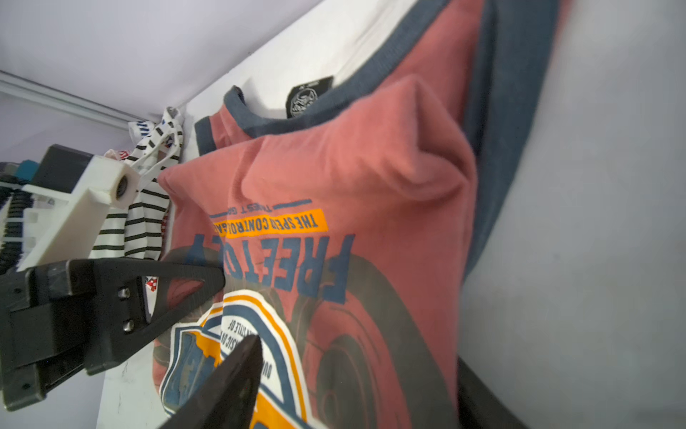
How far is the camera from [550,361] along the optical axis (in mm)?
74

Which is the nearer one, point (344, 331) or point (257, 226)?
point (344, 331)

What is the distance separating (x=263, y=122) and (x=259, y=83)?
60 mm

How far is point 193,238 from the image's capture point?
0.665ft

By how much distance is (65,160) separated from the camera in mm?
168

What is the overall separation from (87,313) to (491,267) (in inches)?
9.15

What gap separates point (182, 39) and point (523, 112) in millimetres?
369

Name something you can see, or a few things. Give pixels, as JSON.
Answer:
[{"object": "printed cloth", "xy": [333, 185]}]

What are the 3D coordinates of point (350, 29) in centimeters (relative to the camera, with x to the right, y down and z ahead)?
(0.7, -10.6, 15.1)

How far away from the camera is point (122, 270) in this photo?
0.163 metres

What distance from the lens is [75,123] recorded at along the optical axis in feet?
1.631

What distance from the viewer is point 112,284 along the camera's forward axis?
0.161m

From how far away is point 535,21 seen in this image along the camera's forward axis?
84mm

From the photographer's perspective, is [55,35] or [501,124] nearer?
[501,124]

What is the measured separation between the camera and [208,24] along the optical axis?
0.268 m

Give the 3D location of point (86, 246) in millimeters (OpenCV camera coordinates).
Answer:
(-181, 24, 172)
